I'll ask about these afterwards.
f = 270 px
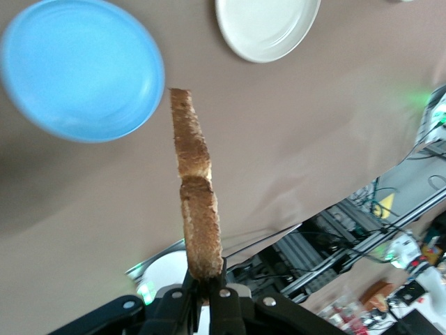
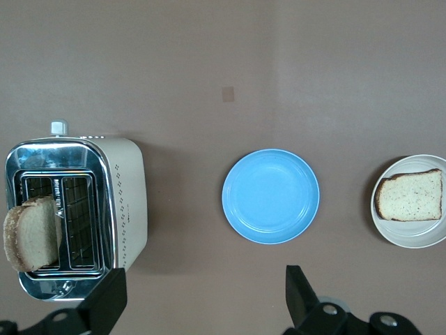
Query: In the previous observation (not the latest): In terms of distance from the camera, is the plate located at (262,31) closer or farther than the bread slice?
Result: farther
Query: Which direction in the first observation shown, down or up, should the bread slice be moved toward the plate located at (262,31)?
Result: up
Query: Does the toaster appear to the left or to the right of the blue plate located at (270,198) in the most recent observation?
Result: left
